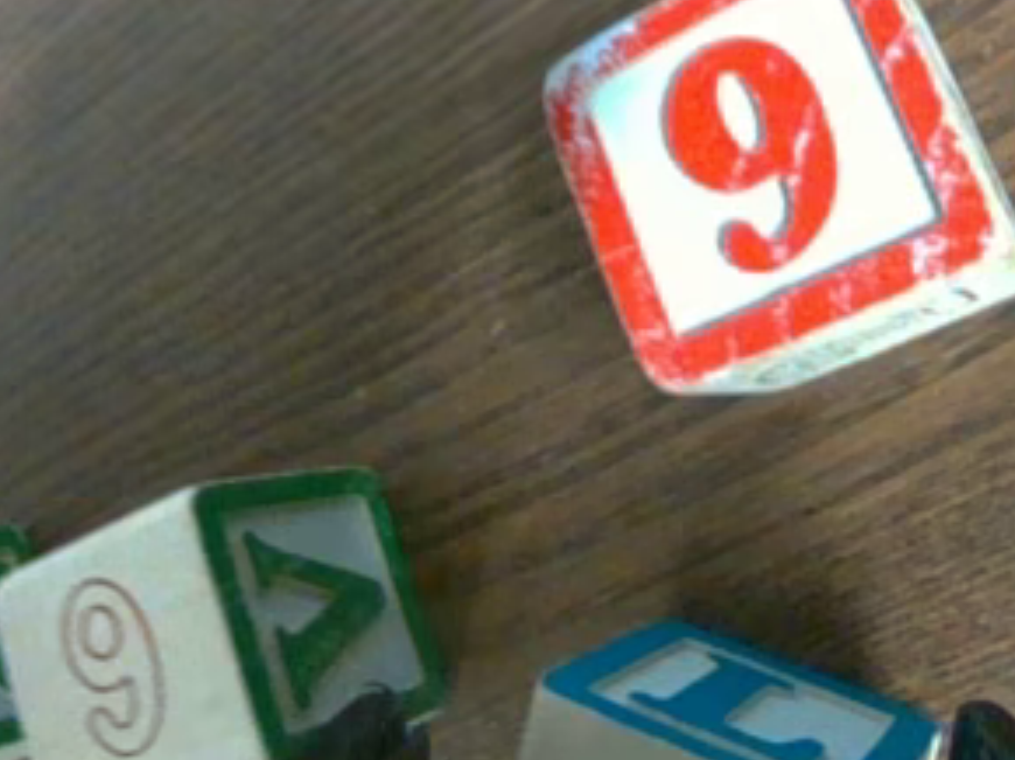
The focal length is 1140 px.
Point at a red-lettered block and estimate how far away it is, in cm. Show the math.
Location: (778, 169)
Edges: (596, 247), (954, 86)
Apparent size = sqrt((954 - 596)^2 + (247 - 86)^2) = 393 px
Real size ≈ 3.1 cm
Depth = focal length * real size / apparent size = 1140 * 3.1 / 393 = 9.0 cm
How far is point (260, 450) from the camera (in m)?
0.148
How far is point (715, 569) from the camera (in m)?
0.124
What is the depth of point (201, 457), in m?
0.152
